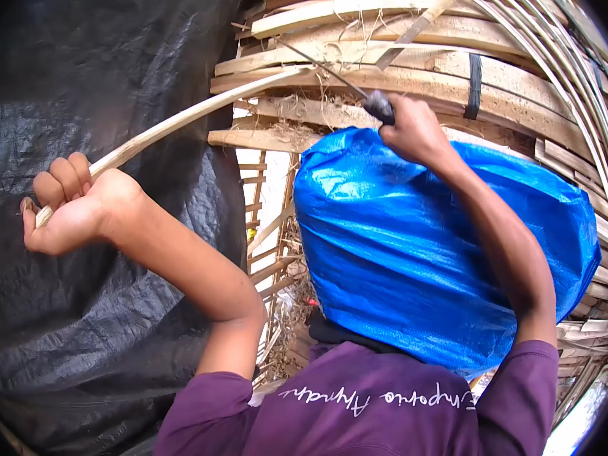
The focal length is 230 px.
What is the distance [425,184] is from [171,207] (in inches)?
22.09

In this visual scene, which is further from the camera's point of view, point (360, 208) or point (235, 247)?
point (235, 247)

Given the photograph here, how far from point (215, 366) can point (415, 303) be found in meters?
0.30

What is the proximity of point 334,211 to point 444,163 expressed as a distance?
163mm

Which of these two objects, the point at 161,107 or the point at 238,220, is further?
the point at 238,220

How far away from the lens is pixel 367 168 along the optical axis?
339 mm

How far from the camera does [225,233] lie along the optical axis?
635 mm

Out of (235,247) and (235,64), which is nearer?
(235,64)

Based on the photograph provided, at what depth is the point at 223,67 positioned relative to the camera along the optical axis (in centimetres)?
51.2

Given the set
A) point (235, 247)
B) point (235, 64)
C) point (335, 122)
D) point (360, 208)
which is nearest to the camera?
point (360, 208)

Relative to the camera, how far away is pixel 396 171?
34.1 centimetres

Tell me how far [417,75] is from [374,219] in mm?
275

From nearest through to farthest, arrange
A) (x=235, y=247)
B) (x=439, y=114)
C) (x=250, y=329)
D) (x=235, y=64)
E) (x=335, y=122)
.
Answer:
(x=250, y=329)
(x=439, y=114)
(x=335, y=122)
(x=235, y=64)
(x=235, y=247)

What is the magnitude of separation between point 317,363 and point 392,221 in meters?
0.28

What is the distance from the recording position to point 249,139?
56.9 centimetres

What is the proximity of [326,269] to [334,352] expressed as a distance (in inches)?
6.36

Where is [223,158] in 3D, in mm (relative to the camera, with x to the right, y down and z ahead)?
(-255, -221, 688)

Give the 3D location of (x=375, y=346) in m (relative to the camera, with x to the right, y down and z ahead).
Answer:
(0.134, 0.218, 0.376)

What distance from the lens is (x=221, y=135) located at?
2.035 feet

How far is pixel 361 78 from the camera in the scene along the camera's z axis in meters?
0.36

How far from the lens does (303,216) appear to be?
36.5cm

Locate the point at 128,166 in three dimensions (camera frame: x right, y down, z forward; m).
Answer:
(-0.319, -0.111, 0.325)

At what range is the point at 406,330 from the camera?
35.1cm
